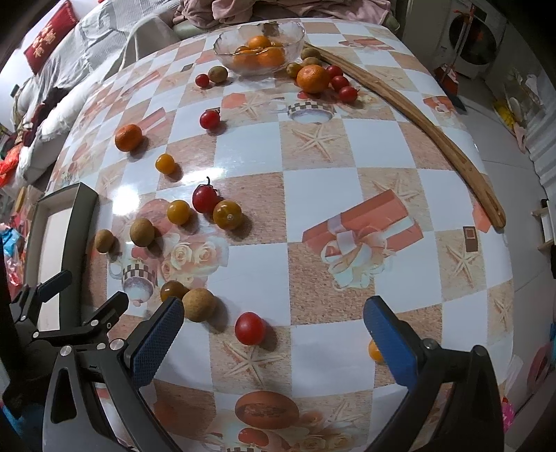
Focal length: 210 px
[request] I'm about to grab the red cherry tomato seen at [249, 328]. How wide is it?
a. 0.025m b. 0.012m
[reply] a
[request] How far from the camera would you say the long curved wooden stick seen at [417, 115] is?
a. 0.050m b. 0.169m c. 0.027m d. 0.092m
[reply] b
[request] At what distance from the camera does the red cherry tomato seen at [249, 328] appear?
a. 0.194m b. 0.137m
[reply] b
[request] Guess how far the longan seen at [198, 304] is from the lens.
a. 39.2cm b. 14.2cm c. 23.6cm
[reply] b
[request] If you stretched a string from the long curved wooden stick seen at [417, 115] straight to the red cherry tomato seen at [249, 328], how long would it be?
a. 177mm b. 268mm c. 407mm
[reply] b
